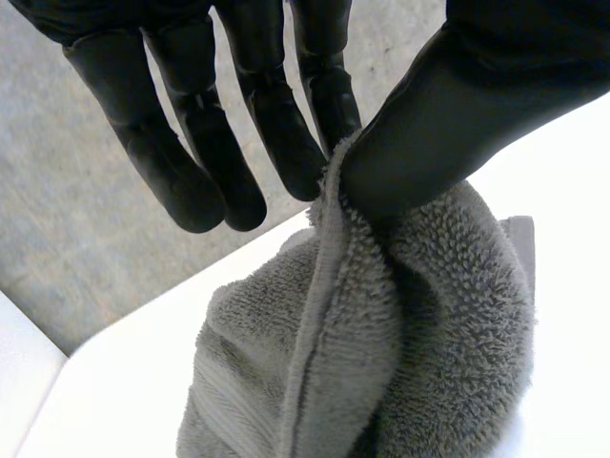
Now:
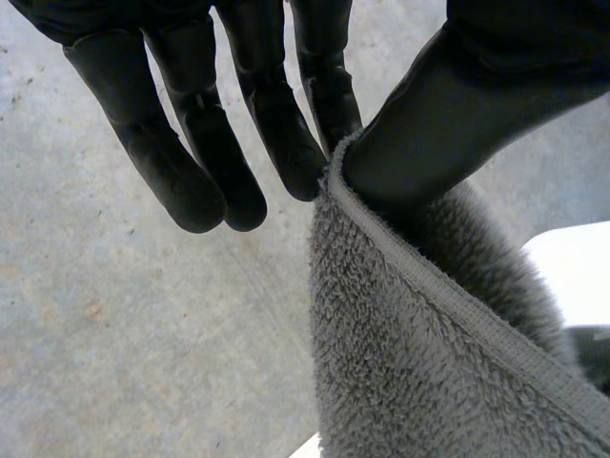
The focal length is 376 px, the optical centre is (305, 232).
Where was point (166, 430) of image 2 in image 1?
hidden
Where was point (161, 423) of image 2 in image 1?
hidden
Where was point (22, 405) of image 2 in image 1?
[6, 104]
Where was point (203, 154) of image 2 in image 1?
on the gripper
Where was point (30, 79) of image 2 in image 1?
out of view
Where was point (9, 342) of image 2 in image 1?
out of view
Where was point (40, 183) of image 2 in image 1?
out of view
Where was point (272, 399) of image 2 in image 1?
hidden
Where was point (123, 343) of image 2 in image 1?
hidden
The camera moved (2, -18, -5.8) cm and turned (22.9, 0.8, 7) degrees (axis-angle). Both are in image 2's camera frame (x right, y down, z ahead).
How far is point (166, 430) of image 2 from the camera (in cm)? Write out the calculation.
Same point in image 1: hidden, so can't triangulate
Depth by eye ≈ 61.9 cm
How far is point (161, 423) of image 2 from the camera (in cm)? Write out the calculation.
Same point in image 1: hidden, so can't triangulate
Depth by eye ≈ 61.8 cm
